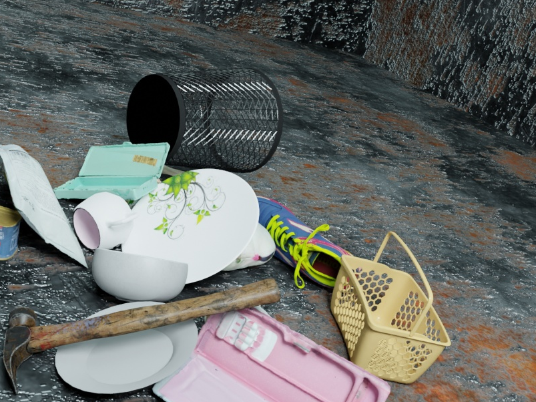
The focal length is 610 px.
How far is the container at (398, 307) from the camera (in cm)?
90.1
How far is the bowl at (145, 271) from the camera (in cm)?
85.2
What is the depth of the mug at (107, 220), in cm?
95.1
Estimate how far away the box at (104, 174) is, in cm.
106.6
